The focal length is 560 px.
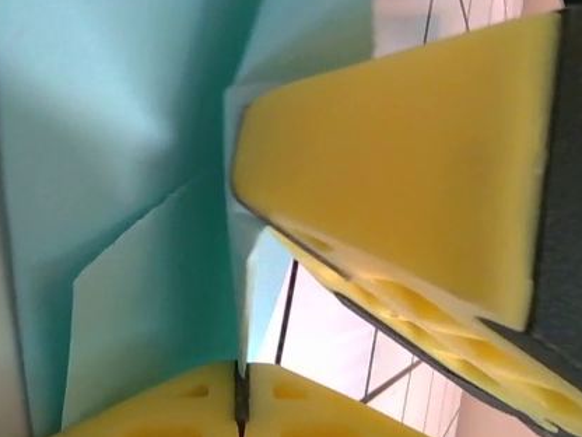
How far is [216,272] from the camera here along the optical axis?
101mm

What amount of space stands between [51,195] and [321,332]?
0.379 feet

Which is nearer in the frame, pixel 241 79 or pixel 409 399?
pixel 241 79

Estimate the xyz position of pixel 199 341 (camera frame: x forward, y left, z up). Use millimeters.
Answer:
(99, 17, -22)

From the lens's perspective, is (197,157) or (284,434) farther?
(197,157)

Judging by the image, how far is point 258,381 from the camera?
84 mm

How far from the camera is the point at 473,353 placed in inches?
3.08

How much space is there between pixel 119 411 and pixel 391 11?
15.7 centimetres

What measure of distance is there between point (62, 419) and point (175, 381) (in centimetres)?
1.7

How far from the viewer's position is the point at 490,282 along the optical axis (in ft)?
0.193

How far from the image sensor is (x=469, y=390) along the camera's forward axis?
0.105m

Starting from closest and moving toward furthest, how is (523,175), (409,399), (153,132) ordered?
(523,175), (153,132), (409,399)

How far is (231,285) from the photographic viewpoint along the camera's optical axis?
107 mm

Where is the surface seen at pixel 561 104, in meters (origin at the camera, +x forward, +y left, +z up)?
(0.061, -0.029, 0.012)

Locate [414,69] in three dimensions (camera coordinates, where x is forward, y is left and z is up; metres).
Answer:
(0.067, -0.015, 0.018)

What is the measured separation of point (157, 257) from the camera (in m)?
0.085

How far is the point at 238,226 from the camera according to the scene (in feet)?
0.289

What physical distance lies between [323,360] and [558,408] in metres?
0.103

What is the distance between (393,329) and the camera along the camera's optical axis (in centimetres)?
10.4

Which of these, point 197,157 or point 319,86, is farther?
point 197,157

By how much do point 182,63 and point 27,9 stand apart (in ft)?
0.099

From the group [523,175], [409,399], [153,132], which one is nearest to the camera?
[523,175]
